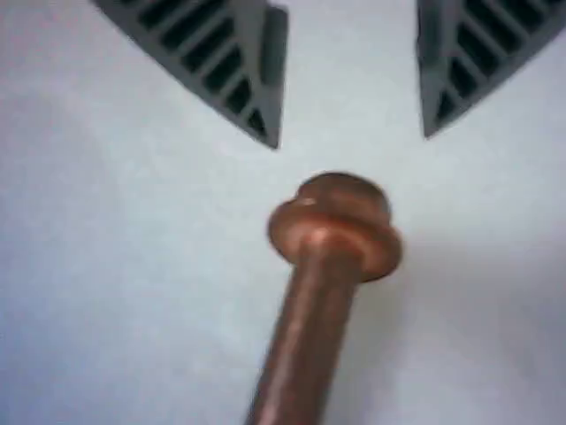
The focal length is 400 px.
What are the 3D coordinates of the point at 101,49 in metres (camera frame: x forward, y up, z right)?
(0.128, 0.052, -0.058)

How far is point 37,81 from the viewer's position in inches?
5.19

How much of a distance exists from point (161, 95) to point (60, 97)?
0.110 feet

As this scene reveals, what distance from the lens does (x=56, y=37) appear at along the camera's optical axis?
12.4 centimetres

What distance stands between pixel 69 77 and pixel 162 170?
0.044 meters

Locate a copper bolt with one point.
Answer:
(323, 283)

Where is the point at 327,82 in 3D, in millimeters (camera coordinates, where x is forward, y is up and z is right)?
(142, 46, 16)

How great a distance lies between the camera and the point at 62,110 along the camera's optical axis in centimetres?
13.9

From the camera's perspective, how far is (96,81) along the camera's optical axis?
13.4cm

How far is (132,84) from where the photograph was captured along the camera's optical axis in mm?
136

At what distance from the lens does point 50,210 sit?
0.163m

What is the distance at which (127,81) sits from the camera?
135 millimetres

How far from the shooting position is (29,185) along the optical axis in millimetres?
155

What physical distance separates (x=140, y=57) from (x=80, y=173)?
5.3cm
